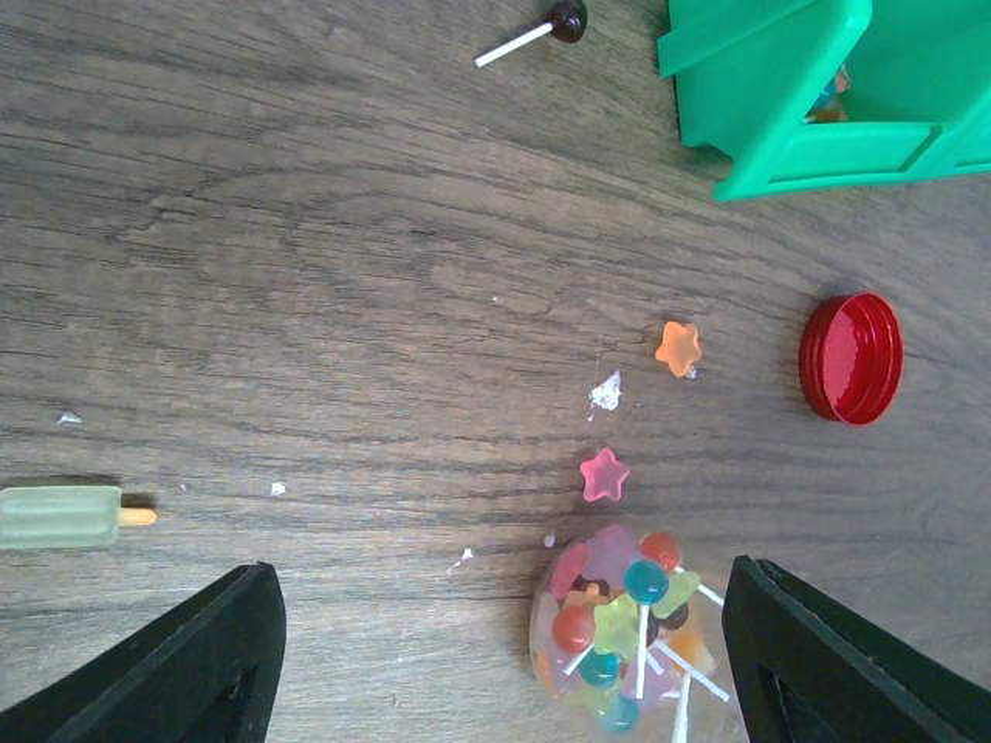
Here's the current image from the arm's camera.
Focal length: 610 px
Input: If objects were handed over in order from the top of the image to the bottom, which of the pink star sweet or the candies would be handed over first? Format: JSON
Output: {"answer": "the pink star sweet"}
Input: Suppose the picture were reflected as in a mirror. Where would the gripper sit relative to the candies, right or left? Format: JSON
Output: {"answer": "right"}
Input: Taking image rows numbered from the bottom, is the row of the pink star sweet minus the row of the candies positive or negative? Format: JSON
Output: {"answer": "positive"}
